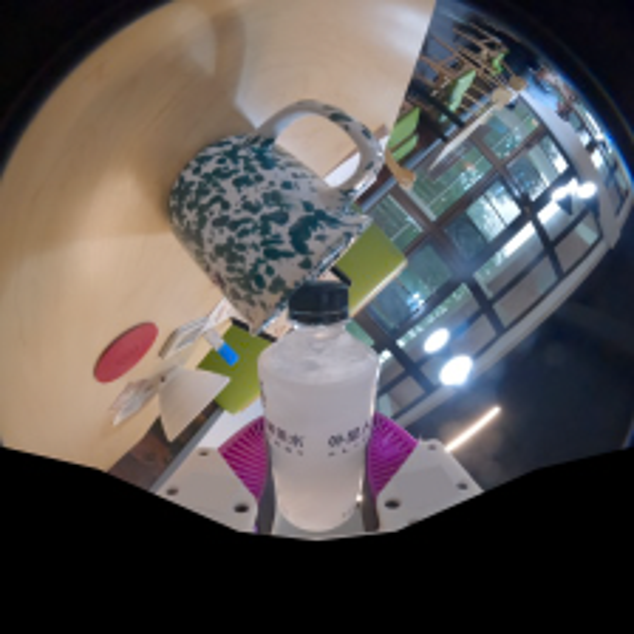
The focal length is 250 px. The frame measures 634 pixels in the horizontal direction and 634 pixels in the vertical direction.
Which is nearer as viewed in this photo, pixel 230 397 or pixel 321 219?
pixel 321 219

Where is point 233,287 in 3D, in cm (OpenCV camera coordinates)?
(-4.2, -1.4, 11.6)

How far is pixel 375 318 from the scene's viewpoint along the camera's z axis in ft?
9.018

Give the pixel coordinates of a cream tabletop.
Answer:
[100,142]

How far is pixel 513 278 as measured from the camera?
2206 mm

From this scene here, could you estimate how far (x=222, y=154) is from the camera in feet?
0.325

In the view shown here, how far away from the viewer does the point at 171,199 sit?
10.8 centimetres

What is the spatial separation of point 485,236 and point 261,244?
291.3cm

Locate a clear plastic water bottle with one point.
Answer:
[315, 425]

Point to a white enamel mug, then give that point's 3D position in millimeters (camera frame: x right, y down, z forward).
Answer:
(264, 210), at (-24, -47, 102)

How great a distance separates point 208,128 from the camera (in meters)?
0.086

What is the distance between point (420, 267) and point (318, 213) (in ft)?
8.715

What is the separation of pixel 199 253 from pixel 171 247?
0.059m

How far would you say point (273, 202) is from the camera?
0.102 meters

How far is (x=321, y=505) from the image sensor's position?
104mm

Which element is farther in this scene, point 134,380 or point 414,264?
point 414,264

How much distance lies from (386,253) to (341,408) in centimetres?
103.6

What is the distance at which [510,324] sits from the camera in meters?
2.331

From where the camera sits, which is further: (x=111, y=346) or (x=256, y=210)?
(x=111, y=346)

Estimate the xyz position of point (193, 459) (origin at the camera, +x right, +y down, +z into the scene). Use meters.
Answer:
(-0.052, 0.060, 0.080)
